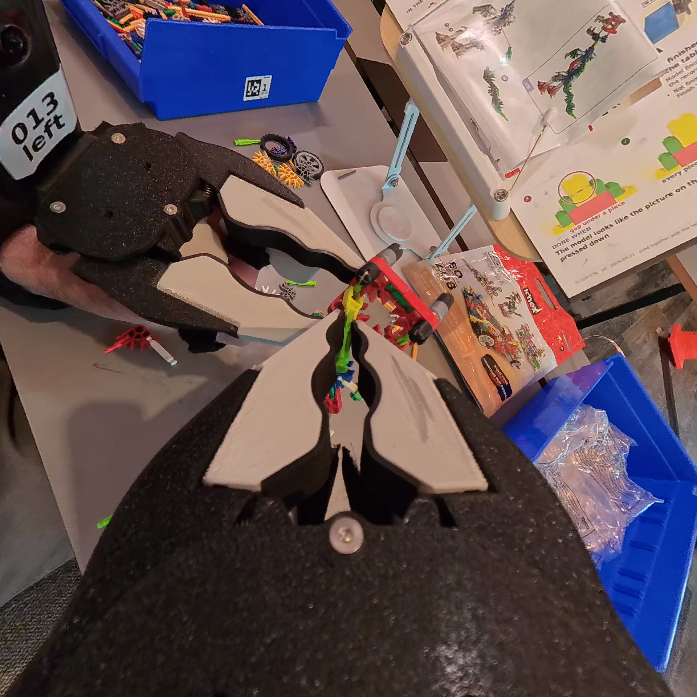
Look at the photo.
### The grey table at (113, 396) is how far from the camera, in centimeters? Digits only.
24.9

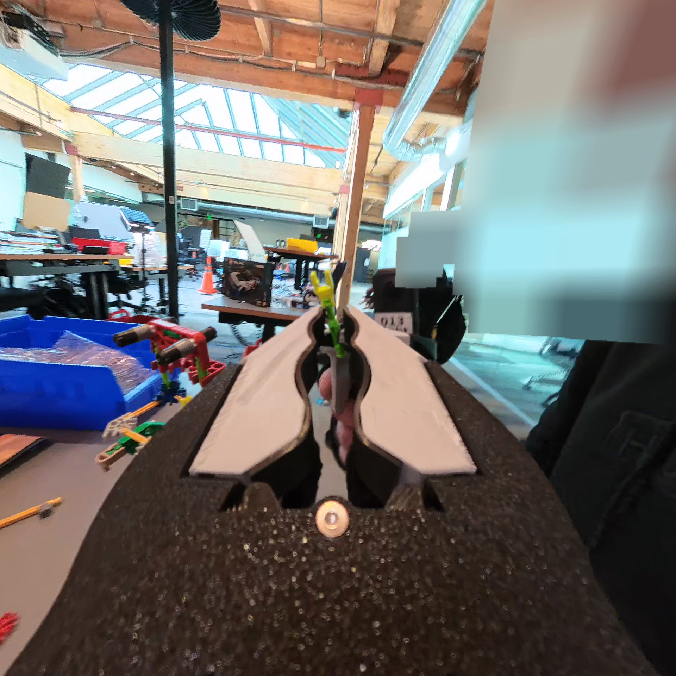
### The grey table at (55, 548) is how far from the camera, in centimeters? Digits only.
24.4

